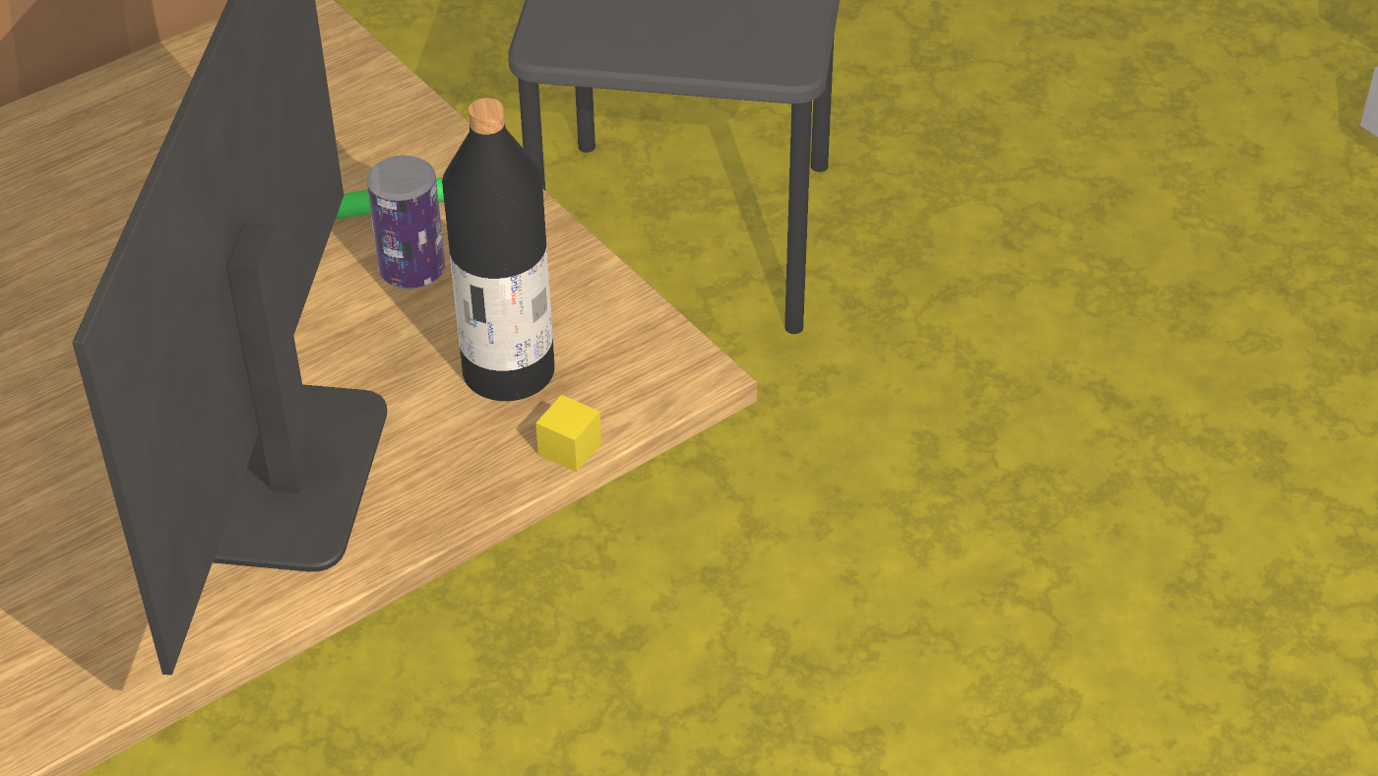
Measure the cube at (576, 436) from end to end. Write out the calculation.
True size ~ 6.2 cm
Endpoints: (538, 419), (598, 446)
Size in the image = sqrt((598 - 538)**2 + (446 - 419)**2) = 66 px
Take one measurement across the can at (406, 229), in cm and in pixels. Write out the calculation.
True size ~ 13.2 cm
Endpoints: (398, 155), (413, 287)
Size in the image = sqrt((413 - 398)**2 + (287 - 155)**2) = 133 px
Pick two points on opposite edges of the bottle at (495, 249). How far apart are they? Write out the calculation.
True size ~ 8.7 cm
Endpoints: (450, 253), (547, 245)
Size in the image = sqrt((547 - 450)**2 + (253 - 245)**2) = 97 px
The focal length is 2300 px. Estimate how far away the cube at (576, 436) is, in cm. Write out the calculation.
Distance = focal length * true size / size in the image = 2300 * 6.2 / 66 = 216.1 cm
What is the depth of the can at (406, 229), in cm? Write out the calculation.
Distance = focal length * true size / size in the image = 2300 * 13.2 / 133 = 228.3 cm
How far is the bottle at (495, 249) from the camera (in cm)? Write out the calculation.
Distance = focal length * true size / size in the image = 2300 * 8.7 / 97 = 206.3 cm
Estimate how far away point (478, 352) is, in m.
2.119
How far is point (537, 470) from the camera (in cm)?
209.4
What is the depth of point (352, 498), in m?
2.057
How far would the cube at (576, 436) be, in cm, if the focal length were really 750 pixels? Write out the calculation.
Distance = focal length * true size / size in the image = 750 * 6.2 / 66 = 70.5 cm
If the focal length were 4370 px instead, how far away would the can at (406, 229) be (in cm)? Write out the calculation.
Distance = focal length * true size / size in the image = 4370 * 13.2 / 133 = 433.7 cm
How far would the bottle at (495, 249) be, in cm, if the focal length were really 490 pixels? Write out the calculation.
Distance = focal length * true size / size in the image = 490 * 8.7 / 97 = 43.9 cm
